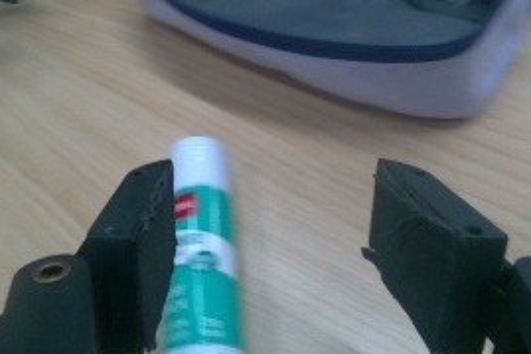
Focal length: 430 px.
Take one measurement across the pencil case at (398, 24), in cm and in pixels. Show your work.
True size ≈ 17.9 cm
Edge pixels: (168, 24), (526, 24)
Size in the image = 526 − 168 = 358 px
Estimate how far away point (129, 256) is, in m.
0.070
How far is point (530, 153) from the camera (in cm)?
17.4
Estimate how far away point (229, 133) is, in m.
0.206
